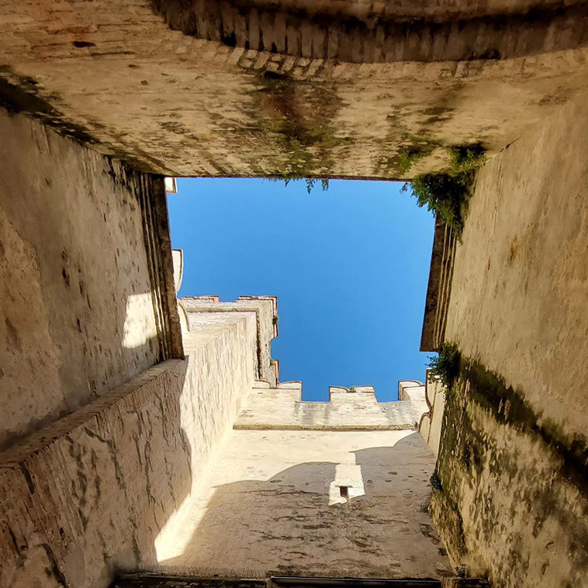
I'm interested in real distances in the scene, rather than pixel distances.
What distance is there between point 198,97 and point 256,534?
4.03m

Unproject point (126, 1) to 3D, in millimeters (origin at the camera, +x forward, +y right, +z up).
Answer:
(1404, -604, 1058)

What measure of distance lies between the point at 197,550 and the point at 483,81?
445 cm

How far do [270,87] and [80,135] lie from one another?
1.70 metres

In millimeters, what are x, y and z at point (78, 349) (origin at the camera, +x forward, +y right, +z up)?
(3008, -1666, -429)

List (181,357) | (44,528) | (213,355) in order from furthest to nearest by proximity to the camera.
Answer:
(213,355), (181,357), (44,528)

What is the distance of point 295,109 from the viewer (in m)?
2.43

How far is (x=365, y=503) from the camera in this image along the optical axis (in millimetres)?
4676

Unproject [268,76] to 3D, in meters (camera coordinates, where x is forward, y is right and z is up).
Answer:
(2.01, -0.13, 1.12)

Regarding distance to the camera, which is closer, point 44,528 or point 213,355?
point 44,528

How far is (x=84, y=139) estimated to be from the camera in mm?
3039

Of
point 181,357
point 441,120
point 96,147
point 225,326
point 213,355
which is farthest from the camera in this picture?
point 225,326

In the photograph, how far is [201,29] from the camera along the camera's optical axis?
5.20 ft

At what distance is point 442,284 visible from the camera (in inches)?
180

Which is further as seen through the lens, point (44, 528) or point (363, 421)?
point (363, 421)

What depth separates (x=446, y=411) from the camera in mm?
4246

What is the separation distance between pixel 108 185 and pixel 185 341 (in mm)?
3120

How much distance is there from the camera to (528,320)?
8.23 ft

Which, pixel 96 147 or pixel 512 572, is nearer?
pixel 512 572

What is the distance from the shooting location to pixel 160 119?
2598mm

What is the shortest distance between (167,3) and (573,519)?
2.93 m

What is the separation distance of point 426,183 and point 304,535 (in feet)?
12.5

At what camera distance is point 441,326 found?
15.3ft
